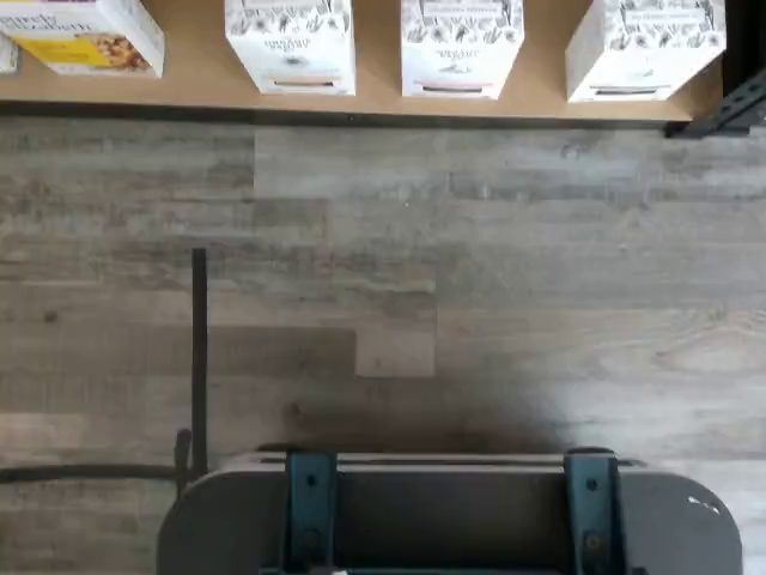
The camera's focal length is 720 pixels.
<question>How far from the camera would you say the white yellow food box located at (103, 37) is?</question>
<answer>Approx. 30.6in.</answer>
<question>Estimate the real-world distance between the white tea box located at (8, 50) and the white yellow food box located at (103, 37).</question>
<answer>Approx. 7.6in.</answer>
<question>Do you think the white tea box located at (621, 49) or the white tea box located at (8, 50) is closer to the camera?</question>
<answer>The white tea box located at (621, 49).</answer>
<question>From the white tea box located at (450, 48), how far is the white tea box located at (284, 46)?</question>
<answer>Approx. 6.7in.</answer>
